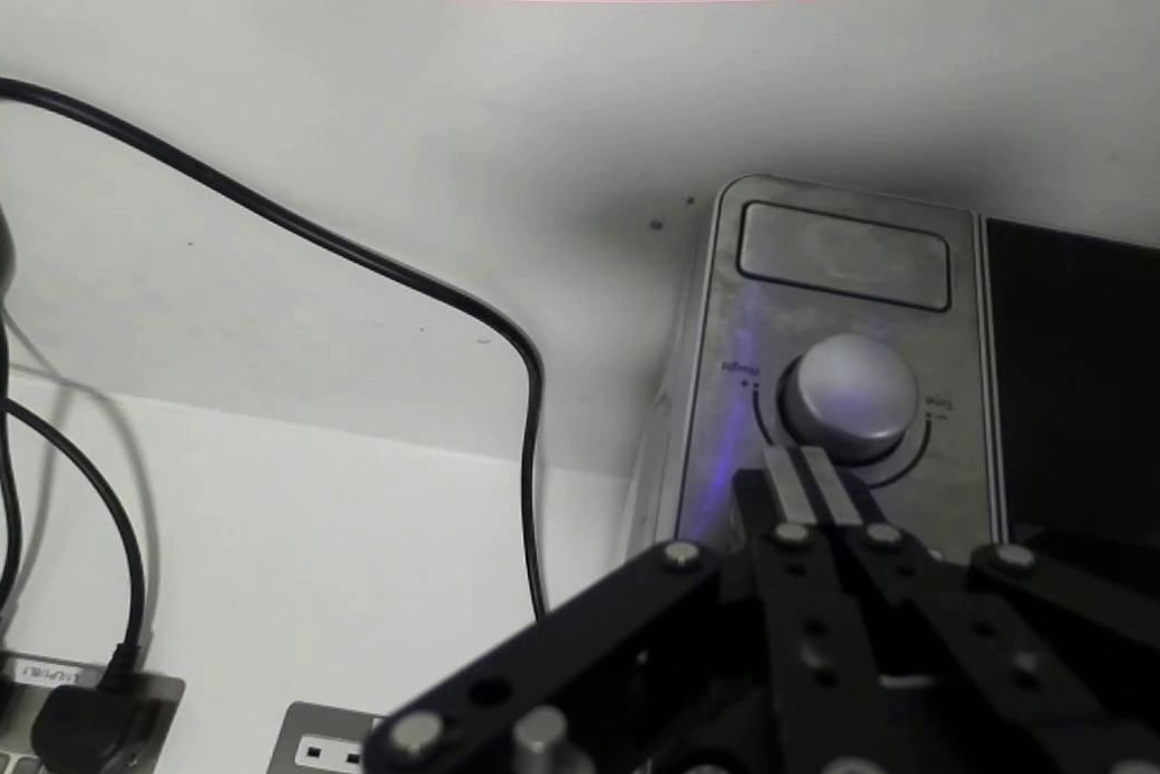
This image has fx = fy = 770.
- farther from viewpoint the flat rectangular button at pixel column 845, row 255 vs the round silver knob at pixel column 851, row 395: the flat rectangular button
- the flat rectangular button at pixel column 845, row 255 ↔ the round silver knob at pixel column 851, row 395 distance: 5 centimeters
